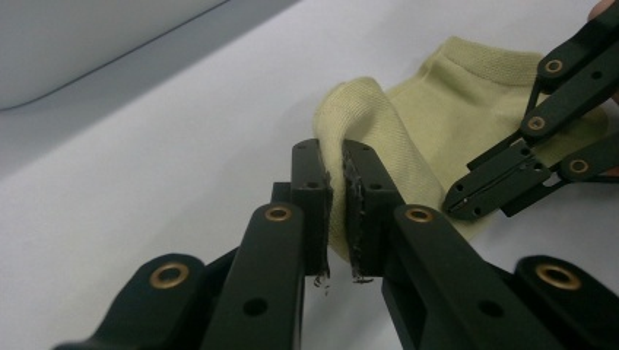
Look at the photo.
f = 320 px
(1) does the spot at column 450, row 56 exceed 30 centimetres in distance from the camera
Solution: no
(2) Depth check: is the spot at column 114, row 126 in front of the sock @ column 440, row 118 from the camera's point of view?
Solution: yes
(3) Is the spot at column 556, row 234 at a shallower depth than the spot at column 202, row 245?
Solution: no
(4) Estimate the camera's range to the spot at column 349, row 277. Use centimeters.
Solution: 13.3
